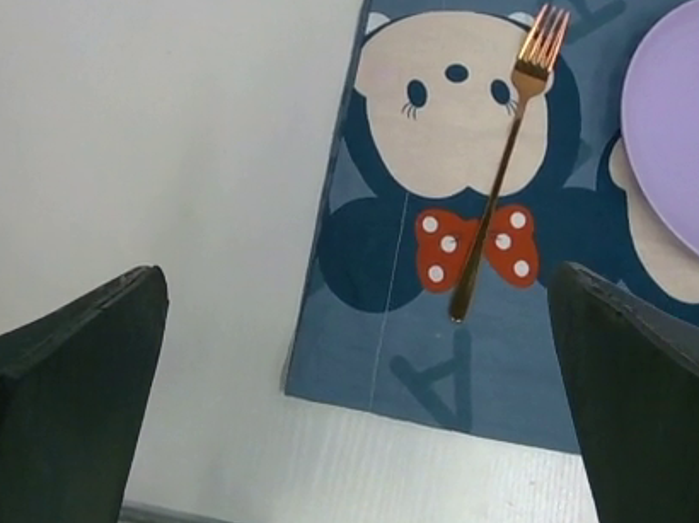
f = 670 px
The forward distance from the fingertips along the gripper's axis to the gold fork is 27.8 centimetres.
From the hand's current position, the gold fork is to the right.
